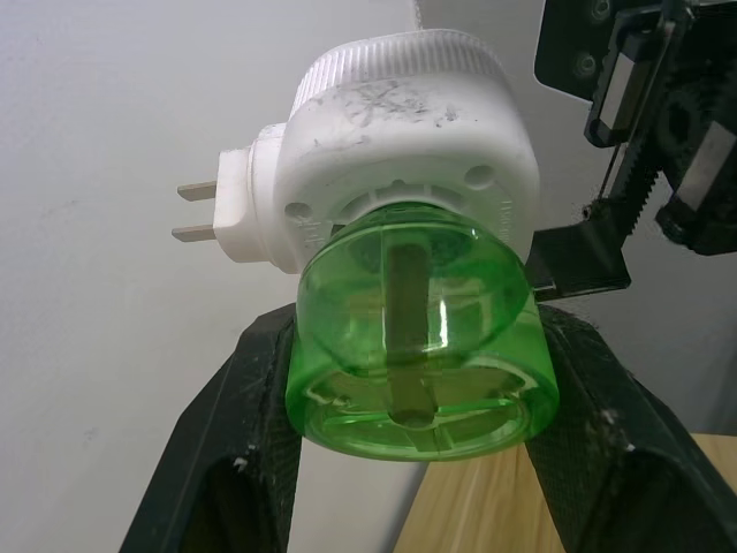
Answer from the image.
Q1. Work out how far the heater at (403,151) is from the camera's viewpoint. Report lengths in mm. No need to be exact. Digits only.
A1. 75

Q2. Find the distance between the surface at (426,296) and the green bottle at (420,347). Report lengths in mm. No need to be exact. Digits only.
A2. 8

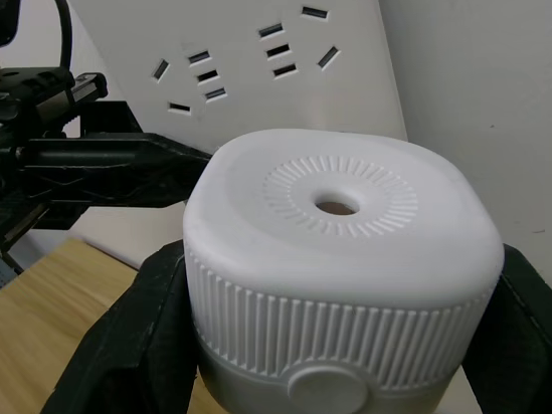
Q3. Work out how far the heater at (338,272) is from the camera's viewpoint. Report lengths in mm. No need to be exact. Digits only.
A3. 59

Q4. Find the distance between the surface at (511,45) and the heater at (338,272). Report lengths in mm. No need to be exact. Digits only.
A4. 131

